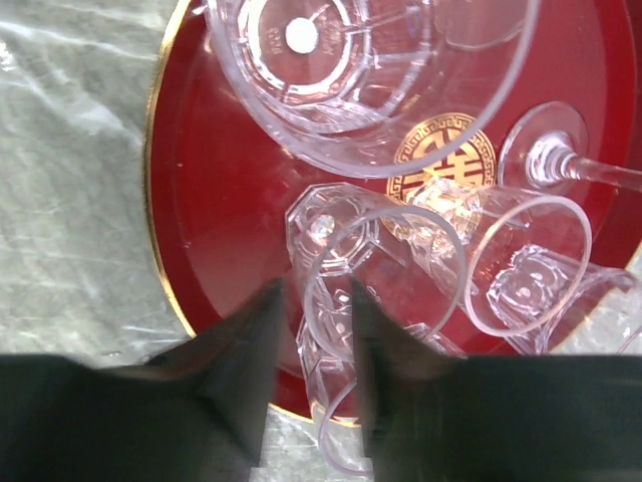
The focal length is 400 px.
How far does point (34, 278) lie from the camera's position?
173mm

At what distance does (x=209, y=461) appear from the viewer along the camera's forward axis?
2.69 inches

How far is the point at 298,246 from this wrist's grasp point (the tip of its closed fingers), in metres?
0.050

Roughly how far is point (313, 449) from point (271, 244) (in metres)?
0.158

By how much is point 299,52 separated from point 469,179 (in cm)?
11.7

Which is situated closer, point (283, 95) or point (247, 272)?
point (283, 95)

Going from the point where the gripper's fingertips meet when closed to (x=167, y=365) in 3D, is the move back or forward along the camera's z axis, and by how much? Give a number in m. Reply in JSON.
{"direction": "back", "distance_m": 0.079}

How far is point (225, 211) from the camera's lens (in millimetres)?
185

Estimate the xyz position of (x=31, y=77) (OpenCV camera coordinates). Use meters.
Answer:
(-0.112, -0.061, 0.148)

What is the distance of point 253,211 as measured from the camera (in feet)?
0.623

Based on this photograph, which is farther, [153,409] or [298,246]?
[298,246]

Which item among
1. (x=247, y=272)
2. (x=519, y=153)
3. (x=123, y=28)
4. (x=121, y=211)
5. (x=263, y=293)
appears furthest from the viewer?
(x=519, y=153)

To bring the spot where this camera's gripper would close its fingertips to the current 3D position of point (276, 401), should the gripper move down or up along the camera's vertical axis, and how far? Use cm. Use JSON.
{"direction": "down", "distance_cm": 6.8}

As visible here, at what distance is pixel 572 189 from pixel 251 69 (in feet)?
0.696

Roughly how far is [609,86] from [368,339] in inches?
9.52

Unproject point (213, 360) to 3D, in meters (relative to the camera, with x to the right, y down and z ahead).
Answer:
(-0.022, 0.023, 0.074)

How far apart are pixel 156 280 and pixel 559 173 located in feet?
0.744

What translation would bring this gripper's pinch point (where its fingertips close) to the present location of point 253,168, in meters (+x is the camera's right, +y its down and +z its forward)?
(-0.029, -0.051, 0.033)

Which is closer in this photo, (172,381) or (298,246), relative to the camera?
(172,381)

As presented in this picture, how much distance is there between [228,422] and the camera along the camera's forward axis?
0.235 ft

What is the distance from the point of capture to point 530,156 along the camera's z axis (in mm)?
226

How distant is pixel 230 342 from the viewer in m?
0.086

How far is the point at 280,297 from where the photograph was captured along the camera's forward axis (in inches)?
5.45

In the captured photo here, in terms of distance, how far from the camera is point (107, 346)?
0.640ft

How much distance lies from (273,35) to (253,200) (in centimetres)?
7.2

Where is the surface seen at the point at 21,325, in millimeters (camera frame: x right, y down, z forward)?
(-140, 40, 178)

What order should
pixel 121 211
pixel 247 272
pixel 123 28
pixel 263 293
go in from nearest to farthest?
pixel 263 293 → pixel 123 28 → pixel 121 211 → pixel 247 272
